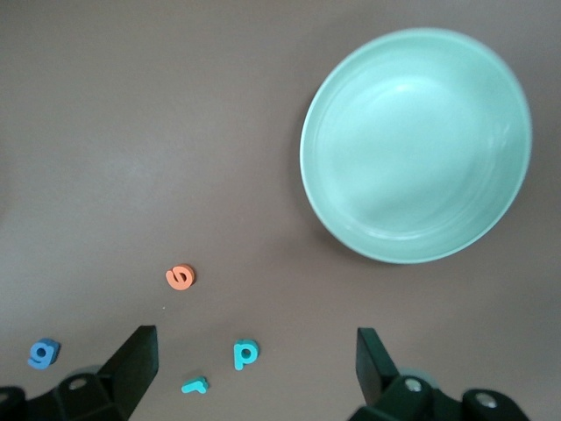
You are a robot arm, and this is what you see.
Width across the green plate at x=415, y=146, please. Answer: 19.7 cm.
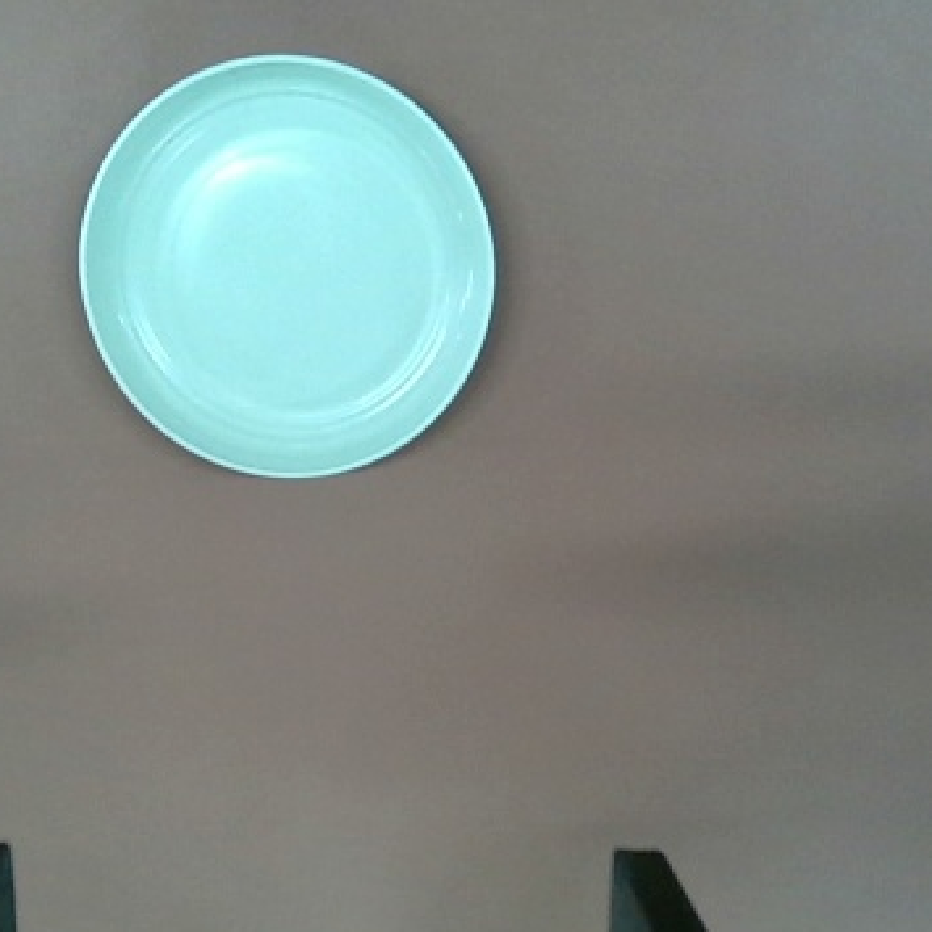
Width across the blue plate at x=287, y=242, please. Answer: 19.7 cm.
